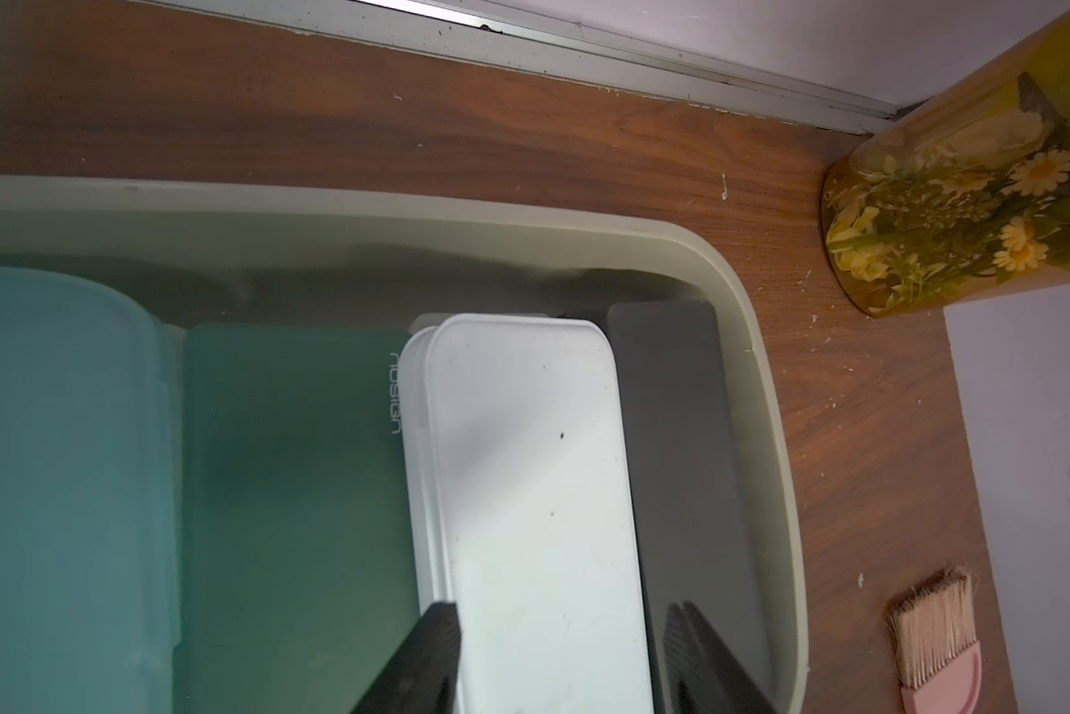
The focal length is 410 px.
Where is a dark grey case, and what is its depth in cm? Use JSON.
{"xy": [674, 423], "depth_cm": 19.6}
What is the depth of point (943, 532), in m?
0.407
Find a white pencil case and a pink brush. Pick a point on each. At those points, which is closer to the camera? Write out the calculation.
White pencil case: at (528, 455), depth ≈ 15.6 cm
Pink brush: at (935, 640), depth ≈ 36.8 cm
Compare the depths: 15.6 < 36.8
Closer: white pencil case
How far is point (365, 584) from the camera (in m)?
0.133
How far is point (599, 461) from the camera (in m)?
0.171
